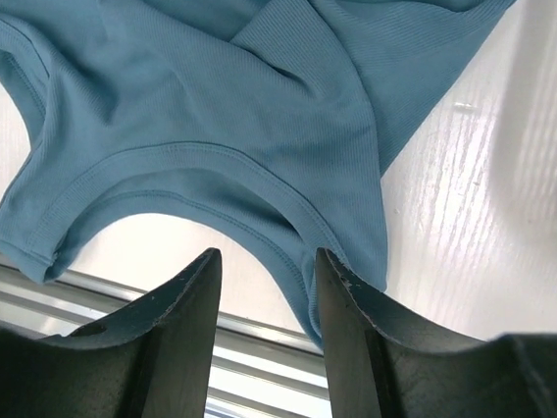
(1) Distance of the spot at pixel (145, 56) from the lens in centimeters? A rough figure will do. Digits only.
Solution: 22
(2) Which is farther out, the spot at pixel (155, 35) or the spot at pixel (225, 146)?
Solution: spot at pixel (225, 146)
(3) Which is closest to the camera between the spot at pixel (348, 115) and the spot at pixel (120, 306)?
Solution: spot at pixel (348, 115)
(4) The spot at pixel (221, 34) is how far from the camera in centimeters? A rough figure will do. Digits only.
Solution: 21
